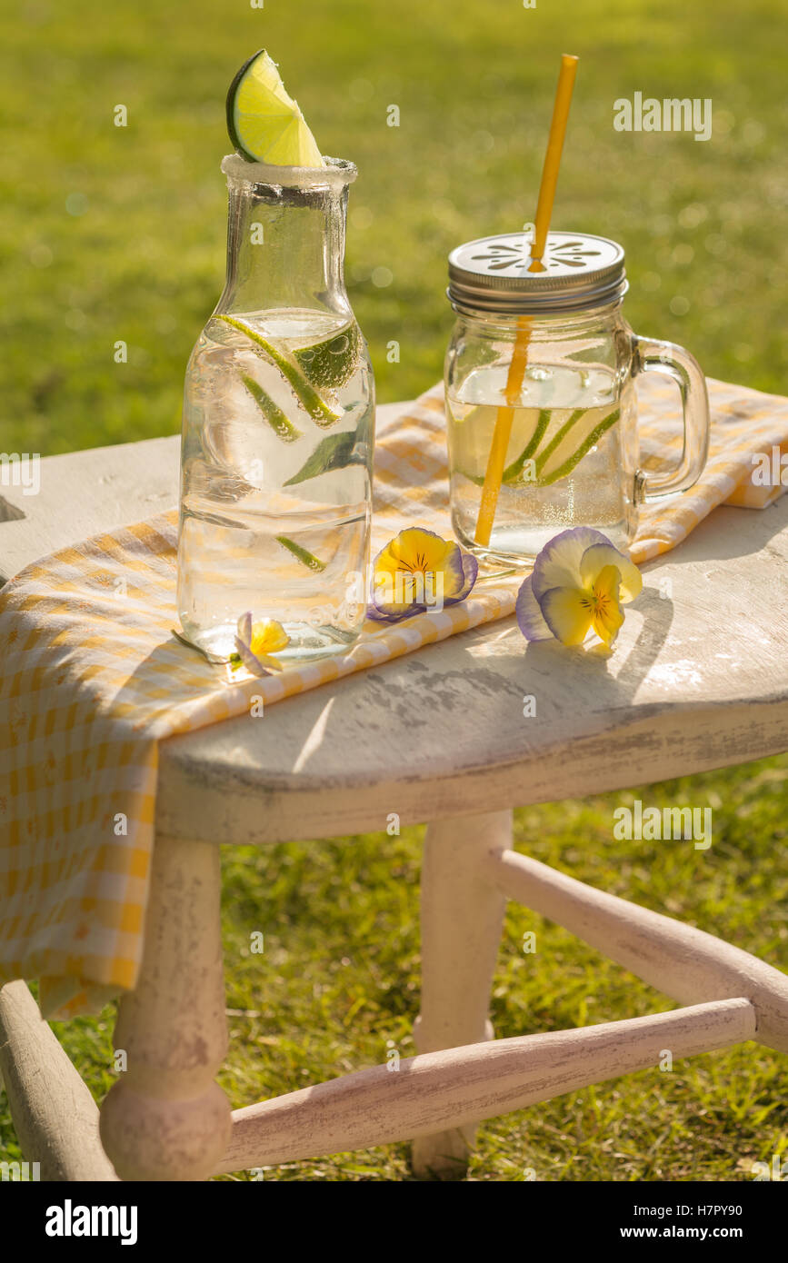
real-world larger the yellow straw at (525, 326)/the metal jar lid at (538, 290) = The yellow straw.
the lime slice in bottle at (268, 117) length = 0.042m.
the glass bottle at (276, 423) len = 0.189m.
the mason jar at (552, 397) width (real) = 0.109m.
width of the glass bottle at (276, 423) in scene = 0.072m.
true width of the lime slice in bottle at (268, 117) = 0.029m.
